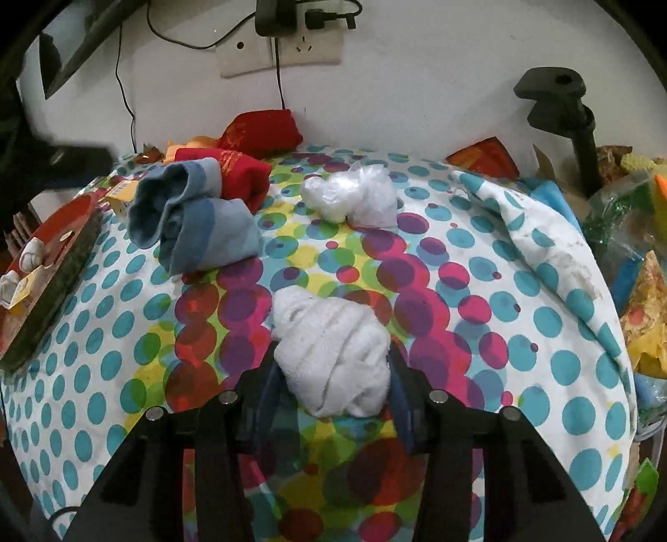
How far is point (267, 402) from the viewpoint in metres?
0.083

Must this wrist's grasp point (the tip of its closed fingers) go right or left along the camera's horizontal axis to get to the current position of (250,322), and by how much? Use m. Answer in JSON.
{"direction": "left", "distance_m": 0.049}

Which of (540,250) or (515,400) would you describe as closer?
(515,400)

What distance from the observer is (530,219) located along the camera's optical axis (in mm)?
149

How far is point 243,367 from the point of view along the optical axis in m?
0.128

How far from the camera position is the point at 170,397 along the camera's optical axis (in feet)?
0.377

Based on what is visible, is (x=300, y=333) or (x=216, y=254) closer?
(x=300, y=333)

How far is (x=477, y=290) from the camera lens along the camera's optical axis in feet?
0.495

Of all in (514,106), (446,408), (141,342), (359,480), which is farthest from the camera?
(514,106)

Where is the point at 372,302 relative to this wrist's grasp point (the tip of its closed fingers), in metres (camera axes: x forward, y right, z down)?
(0.022, 0.023, -0.025)

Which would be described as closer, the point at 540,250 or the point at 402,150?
the point at 540,250

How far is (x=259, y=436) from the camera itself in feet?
0.220

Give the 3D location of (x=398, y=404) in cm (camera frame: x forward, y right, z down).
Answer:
(8.3, 2.4, 4.4)

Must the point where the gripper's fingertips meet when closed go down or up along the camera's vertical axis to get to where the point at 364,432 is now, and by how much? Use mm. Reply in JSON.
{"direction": "down", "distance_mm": 33}

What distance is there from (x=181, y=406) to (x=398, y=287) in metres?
0.147

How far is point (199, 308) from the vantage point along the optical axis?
0.153m

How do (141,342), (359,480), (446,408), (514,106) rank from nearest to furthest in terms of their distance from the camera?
1. (446,408)
2. (359,480)
3. (141,342)
4. (514,106)

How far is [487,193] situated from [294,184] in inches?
7.10

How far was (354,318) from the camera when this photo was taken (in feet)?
0.350

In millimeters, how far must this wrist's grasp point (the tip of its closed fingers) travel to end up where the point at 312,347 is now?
34

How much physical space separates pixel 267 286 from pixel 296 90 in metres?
0.260

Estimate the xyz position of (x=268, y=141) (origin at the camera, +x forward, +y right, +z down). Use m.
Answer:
(0.268, -0.076, -0.169)

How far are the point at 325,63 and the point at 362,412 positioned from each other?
13.03 inches

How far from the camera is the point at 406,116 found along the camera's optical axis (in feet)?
0.807

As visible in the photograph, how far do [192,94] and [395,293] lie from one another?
41.0 centimetres

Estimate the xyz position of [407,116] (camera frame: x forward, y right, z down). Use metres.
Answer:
(0.245, 0.088, -0.194)

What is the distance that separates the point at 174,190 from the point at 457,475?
0.177m
